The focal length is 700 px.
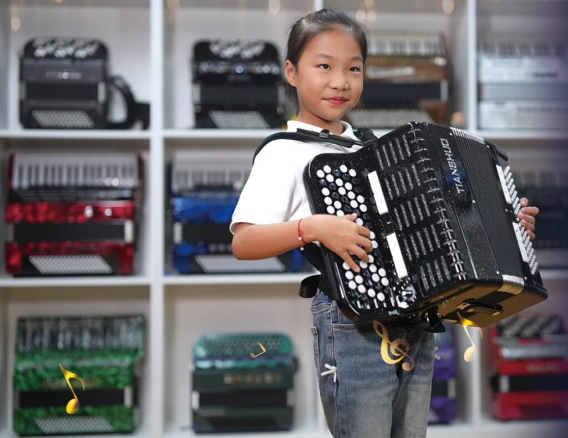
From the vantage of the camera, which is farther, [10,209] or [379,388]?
[10,209]

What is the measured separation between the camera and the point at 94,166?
2.37 meters

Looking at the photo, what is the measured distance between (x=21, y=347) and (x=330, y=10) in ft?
5.46

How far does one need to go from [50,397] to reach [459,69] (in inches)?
71.1

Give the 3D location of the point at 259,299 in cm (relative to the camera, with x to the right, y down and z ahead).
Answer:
(-9, 30, 259)

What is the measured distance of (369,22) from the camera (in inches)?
101

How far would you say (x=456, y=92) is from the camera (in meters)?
2.54

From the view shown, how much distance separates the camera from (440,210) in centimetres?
110

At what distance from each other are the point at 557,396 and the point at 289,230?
1.66m

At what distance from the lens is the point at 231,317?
2.58 m

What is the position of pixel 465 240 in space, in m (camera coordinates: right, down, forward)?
(0.28, 0.03, 1.09)

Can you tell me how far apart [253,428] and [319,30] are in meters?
1.50

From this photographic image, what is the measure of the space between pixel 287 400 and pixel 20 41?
1.60 m

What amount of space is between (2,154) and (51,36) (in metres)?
0.48

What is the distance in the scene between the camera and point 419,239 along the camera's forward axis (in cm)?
111

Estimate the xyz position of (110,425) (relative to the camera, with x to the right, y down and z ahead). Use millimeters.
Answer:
(-575, 683, 2301)

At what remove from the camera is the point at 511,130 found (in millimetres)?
2406

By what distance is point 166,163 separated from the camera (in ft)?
8.29

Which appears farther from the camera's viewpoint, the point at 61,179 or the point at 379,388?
the point at 61,179

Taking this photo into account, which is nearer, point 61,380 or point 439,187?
point 439,187

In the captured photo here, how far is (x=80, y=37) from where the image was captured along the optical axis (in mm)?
2439
